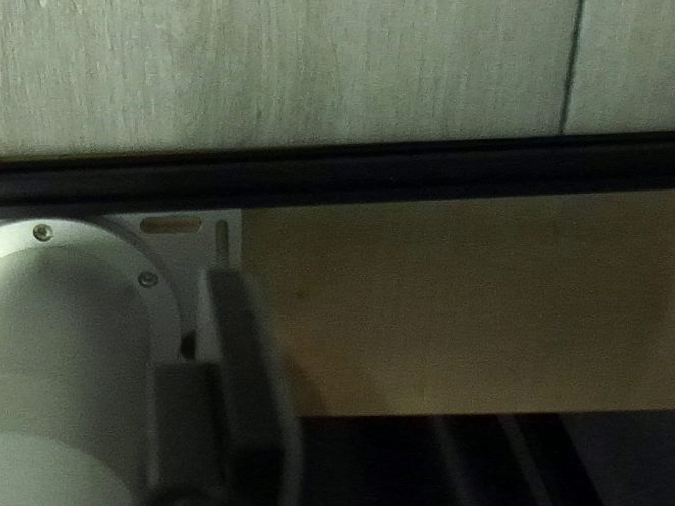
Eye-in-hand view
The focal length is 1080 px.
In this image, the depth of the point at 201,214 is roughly 19.7 in.
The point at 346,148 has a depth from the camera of 19.7 in.
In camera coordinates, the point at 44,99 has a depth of 18.6 in.
